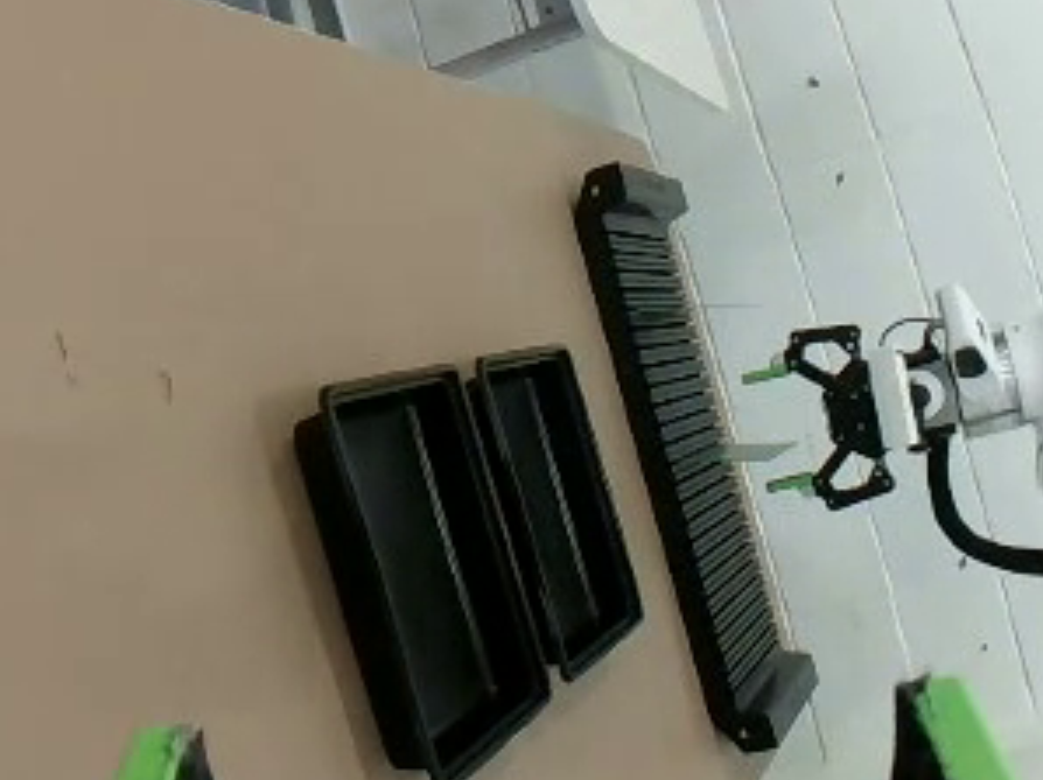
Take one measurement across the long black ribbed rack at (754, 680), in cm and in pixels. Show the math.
Physical size: about 48.1 cm
Opposite edges: (617, 164), (776, 744)
Size in the image = sqrt((776 - 617)^2 + (744 - 164)^2) = 601 px
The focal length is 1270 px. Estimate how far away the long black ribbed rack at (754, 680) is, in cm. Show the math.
Distance from the camera = focal length * physical size / size in the image = 1270 * 48.1 / 601 = 101.6 cm
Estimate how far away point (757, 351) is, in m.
2.135
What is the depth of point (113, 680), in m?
0.413
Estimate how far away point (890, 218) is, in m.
2.040
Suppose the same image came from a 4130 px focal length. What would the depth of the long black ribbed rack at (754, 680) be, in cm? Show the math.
Distance from the camera = focal length * physical size / size in the image = 4130 * 48.1 / 601 = 330.5 cm
